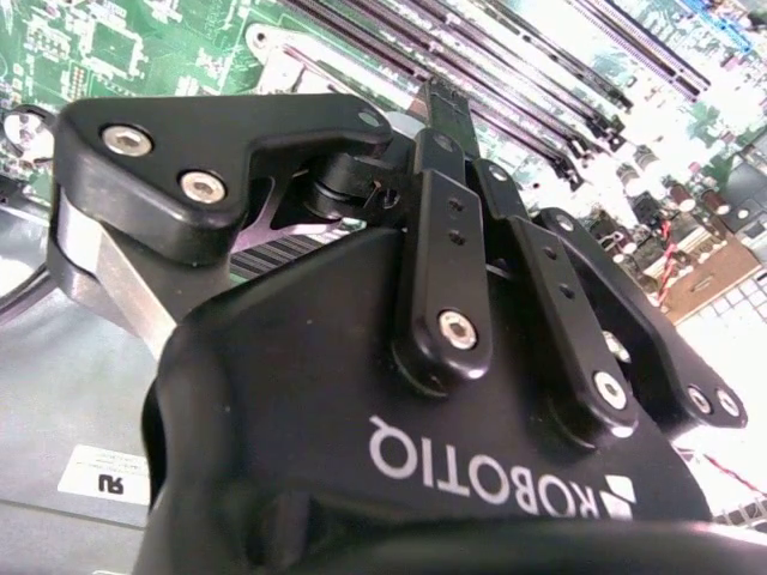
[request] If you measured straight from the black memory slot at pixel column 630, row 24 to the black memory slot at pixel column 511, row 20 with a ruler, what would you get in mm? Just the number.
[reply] 41
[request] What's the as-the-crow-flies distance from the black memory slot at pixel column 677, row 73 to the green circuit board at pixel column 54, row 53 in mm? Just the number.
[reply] 226
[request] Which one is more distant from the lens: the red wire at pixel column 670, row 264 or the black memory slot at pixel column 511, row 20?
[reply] red wire
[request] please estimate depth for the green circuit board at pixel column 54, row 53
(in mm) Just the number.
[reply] 172
